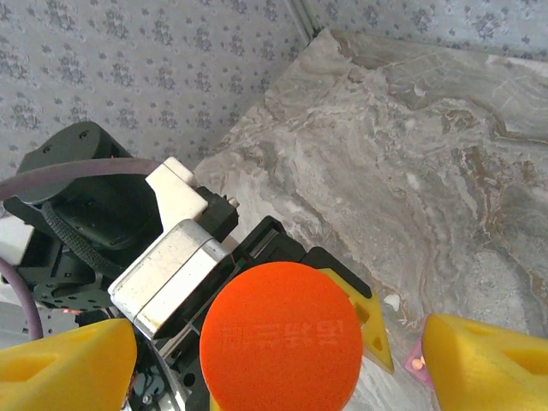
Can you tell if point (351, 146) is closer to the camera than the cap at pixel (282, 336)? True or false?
False.
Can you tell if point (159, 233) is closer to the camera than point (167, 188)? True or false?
False.
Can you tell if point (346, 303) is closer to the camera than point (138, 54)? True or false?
True.
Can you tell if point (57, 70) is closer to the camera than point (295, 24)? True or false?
True.
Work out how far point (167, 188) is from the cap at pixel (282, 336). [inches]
3.1
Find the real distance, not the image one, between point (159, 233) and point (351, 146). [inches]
17.1
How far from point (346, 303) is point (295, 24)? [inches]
34.2
